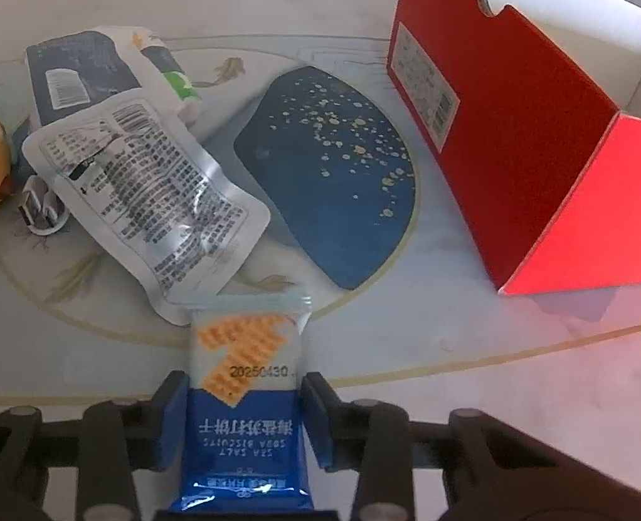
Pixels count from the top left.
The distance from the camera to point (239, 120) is 0.268 meters.
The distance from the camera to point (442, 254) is 0.225 meters.
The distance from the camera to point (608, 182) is 0.155 meters.
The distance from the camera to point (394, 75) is 0.316 meters.
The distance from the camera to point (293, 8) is 0.390 meters.
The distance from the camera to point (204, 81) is 0.292 meters.
